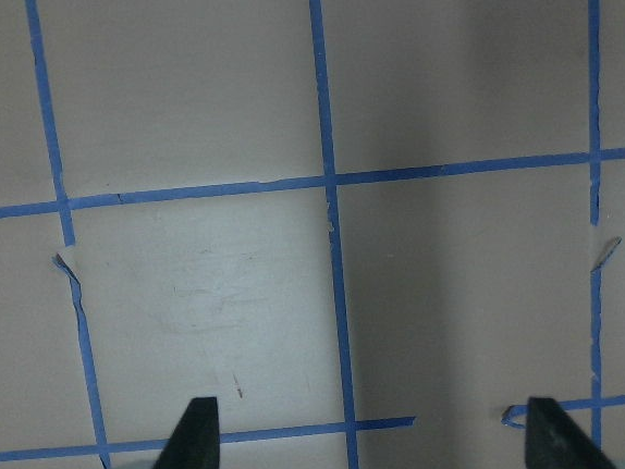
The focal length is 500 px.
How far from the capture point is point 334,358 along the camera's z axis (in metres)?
0.483

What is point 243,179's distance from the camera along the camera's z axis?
45.6 centimetres

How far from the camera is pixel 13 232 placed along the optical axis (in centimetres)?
46.7

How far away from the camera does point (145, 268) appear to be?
1.546ft

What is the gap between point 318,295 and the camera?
1.552 ft

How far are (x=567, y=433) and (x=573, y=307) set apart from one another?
397mm

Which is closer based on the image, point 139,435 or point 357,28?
point 357,28

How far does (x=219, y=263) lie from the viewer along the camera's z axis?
0.470 metres

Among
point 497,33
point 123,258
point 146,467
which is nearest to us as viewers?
point 497,33

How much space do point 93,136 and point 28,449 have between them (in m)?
0.313

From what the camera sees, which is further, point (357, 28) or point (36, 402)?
point (36, 402)

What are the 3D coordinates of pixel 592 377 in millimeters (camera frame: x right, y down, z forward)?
(273, 139, 482)

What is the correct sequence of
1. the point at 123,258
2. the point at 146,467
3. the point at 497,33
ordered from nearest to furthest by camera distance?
the point at 497,33, the point at 123,258, the point at 146,467

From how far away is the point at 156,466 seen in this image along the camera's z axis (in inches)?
4.50

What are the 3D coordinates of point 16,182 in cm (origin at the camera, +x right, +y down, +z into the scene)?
(-26.5, -4.7, 46.0)

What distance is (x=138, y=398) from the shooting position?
0.493 m

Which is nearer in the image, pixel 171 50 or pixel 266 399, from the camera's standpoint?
pixel 171 50

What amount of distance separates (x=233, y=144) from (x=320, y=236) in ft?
0.375

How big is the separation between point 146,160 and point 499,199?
1.053ft

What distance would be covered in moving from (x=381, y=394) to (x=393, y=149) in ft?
0.771

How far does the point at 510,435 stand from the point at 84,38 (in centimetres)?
54.1

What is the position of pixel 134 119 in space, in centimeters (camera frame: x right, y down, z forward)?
(-15.7, -10.2, 44.9)

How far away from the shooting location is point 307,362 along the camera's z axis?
48.4cm
